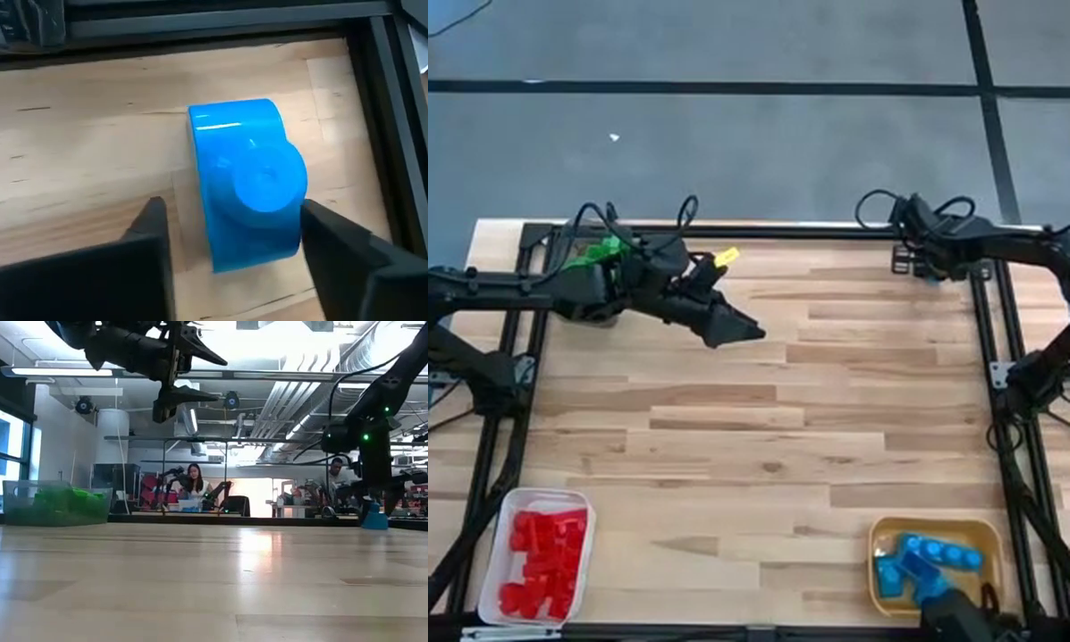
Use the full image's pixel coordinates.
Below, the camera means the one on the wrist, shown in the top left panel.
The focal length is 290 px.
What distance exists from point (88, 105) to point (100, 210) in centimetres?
4.5

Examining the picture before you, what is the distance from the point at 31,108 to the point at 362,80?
0.507 feet

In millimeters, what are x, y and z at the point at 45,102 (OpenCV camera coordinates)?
(-71, -24, 129)

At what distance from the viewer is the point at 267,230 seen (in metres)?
0.094

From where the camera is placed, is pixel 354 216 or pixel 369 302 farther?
pixel 354 216

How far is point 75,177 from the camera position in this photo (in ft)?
0.417

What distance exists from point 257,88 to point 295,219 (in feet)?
0.233

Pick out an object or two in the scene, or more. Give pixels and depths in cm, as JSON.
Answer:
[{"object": "blue block", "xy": [244, 182], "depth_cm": 8.0}]

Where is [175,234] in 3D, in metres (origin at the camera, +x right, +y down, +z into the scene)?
(-0.017, 0.033, 0.129)

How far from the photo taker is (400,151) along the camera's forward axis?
0.128 metres

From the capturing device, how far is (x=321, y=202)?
0.137m

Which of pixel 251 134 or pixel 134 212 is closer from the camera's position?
pixel 251 134

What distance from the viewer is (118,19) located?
4.65 inches

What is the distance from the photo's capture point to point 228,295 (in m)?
0.128

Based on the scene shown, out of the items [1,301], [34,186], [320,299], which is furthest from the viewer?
[34,186]

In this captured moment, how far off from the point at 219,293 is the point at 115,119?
89 millimetres

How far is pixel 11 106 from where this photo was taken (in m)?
0.127

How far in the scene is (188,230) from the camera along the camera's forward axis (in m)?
0.130
